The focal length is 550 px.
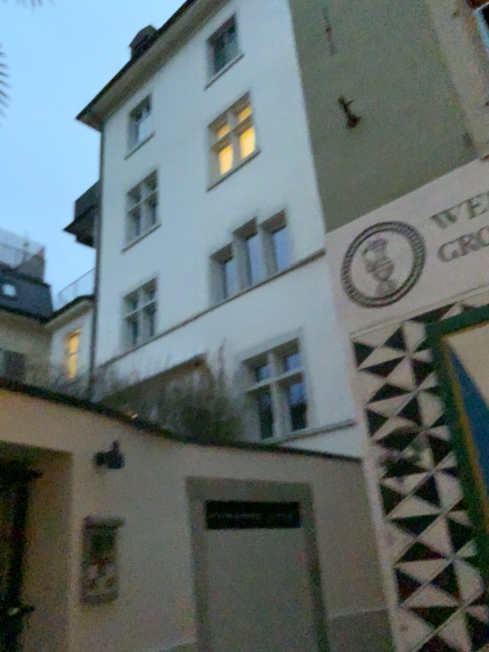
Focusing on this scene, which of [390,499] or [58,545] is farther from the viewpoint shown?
[58,545]

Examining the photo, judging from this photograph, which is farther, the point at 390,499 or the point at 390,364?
the point at 390,364

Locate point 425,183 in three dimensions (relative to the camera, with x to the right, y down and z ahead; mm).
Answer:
(1390, -1038, 4180)

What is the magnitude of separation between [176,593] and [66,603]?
1.22 meters

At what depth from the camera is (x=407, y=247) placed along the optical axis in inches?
163

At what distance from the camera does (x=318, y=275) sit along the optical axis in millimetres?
4891

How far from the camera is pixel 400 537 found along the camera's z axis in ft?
11.9

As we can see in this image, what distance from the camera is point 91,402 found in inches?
178

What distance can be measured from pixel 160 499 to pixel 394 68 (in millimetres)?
4272

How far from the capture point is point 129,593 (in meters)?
4.26

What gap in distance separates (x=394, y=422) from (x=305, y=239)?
1867mm

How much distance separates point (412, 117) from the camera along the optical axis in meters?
4.41

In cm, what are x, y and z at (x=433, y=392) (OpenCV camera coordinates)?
(129, 50, 371)

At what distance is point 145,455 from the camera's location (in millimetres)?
4914

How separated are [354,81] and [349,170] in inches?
32.1

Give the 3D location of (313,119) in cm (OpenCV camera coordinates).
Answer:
(63, -180, 494)

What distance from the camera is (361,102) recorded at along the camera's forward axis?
15.6 feet

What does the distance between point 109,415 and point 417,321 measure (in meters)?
2.59

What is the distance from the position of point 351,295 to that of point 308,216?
927mm

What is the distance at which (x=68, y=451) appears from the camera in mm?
4121
